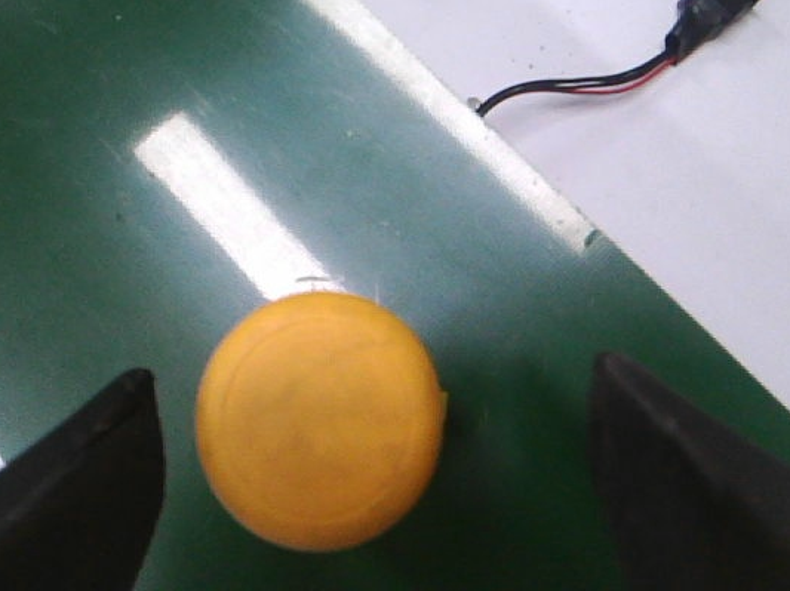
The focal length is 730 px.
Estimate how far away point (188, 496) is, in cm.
17.9
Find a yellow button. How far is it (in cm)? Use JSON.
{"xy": [320, 399], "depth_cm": 11.4}
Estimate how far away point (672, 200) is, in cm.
26.3
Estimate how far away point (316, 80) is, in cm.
20.2
